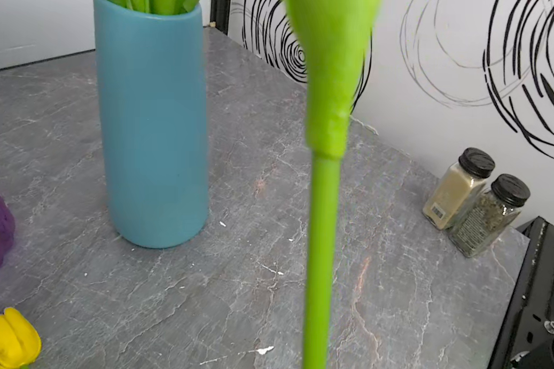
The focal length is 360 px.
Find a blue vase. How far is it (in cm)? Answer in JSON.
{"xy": [152, 98], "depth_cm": 26.9}
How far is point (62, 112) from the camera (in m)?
0.47
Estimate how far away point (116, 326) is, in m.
0.32
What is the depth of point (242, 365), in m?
0.33
